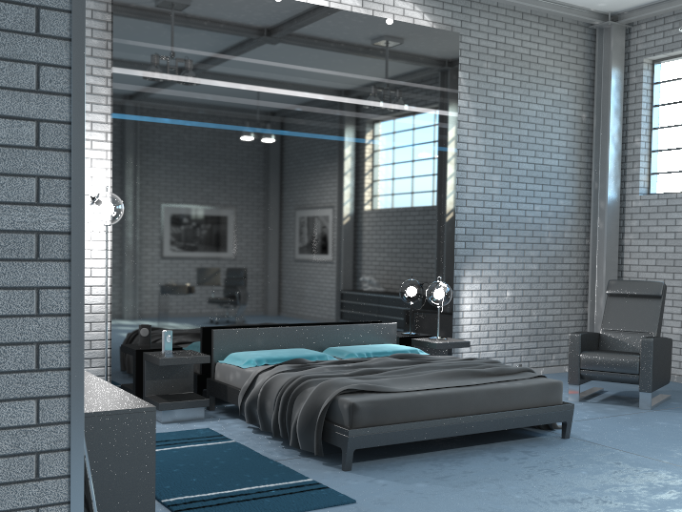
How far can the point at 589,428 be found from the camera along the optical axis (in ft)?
21.0

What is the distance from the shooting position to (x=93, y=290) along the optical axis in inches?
266

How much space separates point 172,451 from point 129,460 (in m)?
2.12

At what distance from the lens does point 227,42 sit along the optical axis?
7.15m

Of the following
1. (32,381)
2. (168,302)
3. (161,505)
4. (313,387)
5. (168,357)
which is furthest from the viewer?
(168,302)

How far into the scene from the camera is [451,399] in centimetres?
551

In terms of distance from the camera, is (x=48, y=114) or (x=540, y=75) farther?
(x=540, y=75)

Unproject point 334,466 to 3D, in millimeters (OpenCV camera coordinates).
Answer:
(-38, 1303, 5187)

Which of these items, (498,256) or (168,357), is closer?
(168,357)

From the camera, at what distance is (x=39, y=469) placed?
2.23 metres

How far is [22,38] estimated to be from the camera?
2.20 meters

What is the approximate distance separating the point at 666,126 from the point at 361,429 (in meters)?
5.92

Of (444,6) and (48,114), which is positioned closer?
(48,114)

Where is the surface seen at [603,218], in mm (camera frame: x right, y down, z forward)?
(2957, -419, 9437)

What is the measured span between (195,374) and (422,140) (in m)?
3.11

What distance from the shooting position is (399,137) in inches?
317

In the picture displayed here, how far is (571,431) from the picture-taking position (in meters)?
6.29

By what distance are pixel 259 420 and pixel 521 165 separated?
454 centimetres

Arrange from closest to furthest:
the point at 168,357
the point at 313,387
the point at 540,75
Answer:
1. the point at 313,387
2. the point at 168,357
3. the point at 540,75

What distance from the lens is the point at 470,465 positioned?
5237 mm

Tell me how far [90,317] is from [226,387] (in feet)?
3.98

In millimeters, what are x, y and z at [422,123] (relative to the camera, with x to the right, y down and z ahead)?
(788, -1276, 8184)

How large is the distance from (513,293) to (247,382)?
12.5ft
